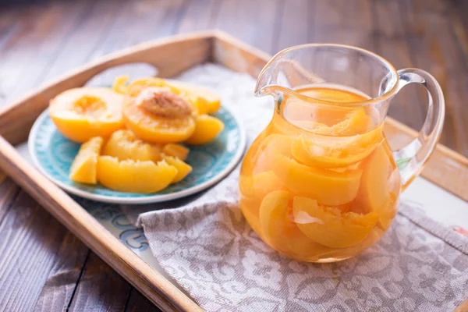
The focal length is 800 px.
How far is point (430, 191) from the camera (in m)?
0.767
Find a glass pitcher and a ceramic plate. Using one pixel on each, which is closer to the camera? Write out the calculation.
Glass pitcher: pixel (331, 152), depth ≈ 61.4 cm
Ceramic plate: pixel (198, 157), depth ≈ 79.8 cm
Depths: 61.4 < 79.8
Closer to the camera: glass pitcher
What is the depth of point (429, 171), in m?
0.779
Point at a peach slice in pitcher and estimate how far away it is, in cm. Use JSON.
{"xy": [317, 181], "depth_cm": 61.1}
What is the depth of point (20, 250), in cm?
71.2
